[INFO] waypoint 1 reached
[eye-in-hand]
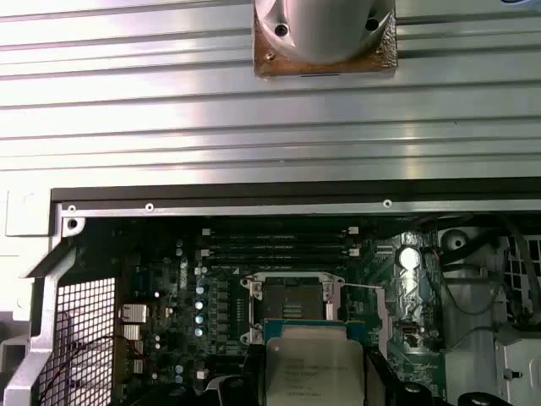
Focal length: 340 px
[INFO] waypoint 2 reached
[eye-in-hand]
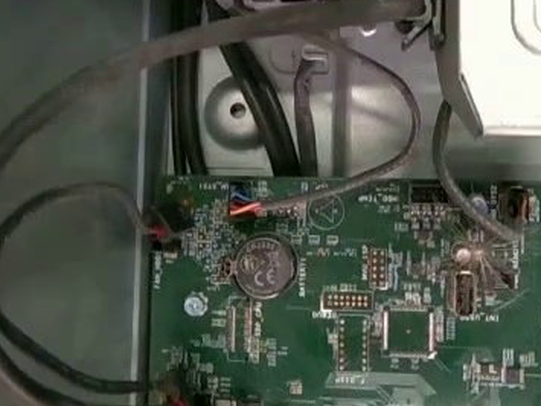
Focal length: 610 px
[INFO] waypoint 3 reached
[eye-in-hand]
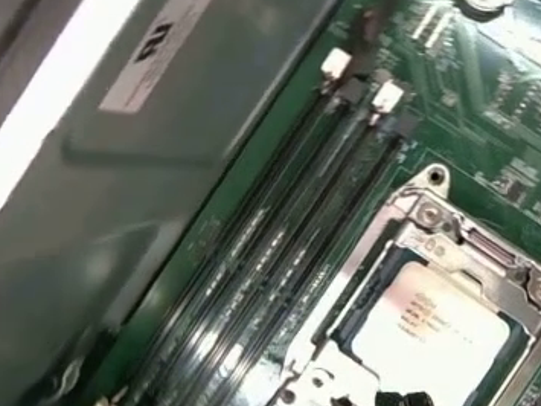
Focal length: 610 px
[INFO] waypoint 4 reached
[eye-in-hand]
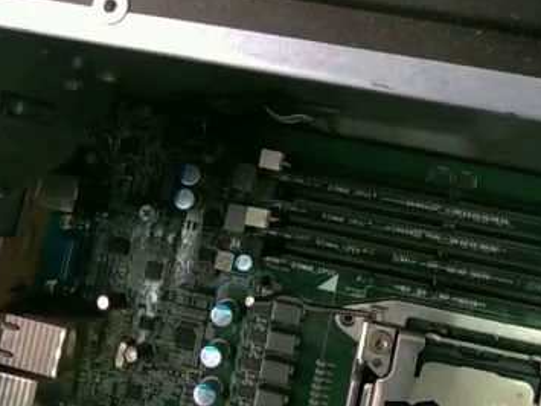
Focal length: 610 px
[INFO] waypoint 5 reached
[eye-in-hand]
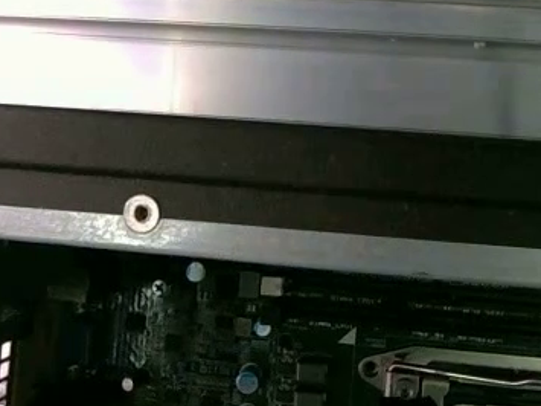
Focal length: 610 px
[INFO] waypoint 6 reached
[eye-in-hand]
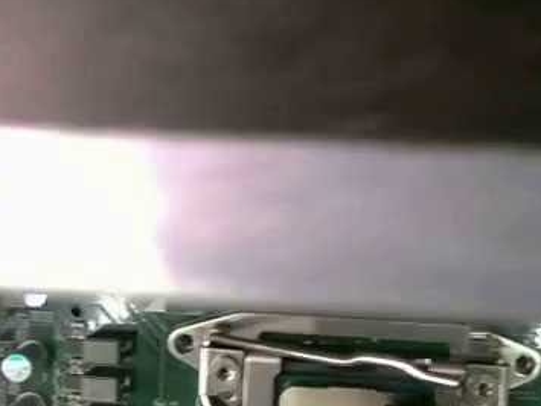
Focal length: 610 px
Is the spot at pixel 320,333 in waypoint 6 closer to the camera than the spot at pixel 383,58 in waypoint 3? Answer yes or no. yes
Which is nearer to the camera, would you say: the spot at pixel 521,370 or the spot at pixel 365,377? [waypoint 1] the spot at pixel 365,377
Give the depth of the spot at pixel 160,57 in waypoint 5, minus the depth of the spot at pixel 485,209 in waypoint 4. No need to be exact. 0.04 metres
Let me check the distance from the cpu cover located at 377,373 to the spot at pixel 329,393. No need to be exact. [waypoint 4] 0.02 metres
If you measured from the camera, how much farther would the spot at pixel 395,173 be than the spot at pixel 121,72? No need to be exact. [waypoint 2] 0.08 metres
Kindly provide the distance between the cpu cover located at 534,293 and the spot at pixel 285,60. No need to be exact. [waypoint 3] 0.11 metres
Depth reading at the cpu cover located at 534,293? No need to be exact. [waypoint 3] 0.20 metres
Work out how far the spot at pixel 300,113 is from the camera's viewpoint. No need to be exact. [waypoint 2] 0.21 metres
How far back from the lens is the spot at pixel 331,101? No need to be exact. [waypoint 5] 0.24 metres
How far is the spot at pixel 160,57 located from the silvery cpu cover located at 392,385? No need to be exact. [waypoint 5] 0.15 metres
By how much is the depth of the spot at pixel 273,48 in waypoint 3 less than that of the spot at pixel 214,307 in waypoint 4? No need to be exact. 0.05 metres
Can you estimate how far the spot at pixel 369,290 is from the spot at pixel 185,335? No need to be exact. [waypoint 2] 0.06 metres
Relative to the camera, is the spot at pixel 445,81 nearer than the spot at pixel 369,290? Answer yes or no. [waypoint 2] yes
